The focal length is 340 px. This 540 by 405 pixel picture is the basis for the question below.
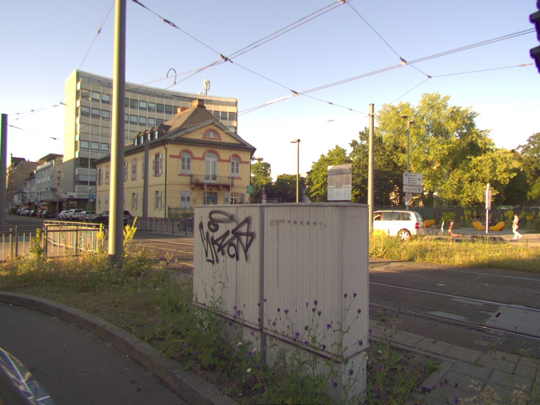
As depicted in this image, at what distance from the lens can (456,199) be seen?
63.7 metres

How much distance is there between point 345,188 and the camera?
57256 millimetres

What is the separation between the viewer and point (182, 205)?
122ft

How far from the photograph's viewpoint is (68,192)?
69.3m

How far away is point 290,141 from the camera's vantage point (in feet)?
51.5

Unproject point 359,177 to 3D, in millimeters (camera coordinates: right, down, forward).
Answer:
(17675, -4789, 65774)

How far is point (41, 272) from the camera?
6.91 m

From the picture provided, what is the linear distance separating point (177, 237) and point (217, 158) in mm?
21149

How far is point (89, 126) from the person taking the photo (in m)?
66.5

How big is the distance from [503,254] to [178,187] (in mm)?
31808

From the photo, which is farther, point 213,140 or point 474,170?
point 474,170

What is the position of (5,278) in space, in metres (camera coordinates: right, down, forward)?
(-4.92, 1.38, 6.48)

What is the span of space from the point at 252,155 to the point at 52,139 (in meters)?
23.3

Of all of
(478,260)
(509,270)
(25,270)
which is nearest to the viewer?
(25,270)

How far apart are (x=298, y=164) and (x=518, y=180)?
71073 millimetres

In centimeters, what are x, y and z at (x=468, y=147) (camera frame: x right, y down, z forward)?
(3248, -871, 5392)

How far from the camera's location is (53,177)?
263ft

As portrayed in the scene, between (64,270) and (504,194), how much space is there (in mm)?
79140

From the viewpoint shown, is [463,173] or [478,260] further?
[463,173]

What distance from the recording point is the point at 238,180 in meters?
39.8

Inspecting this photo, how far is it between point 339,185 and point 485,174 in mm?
22562

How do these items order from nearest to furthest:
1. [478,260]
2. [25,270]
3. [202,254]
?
[25,270]
[478,260]
[202,254]
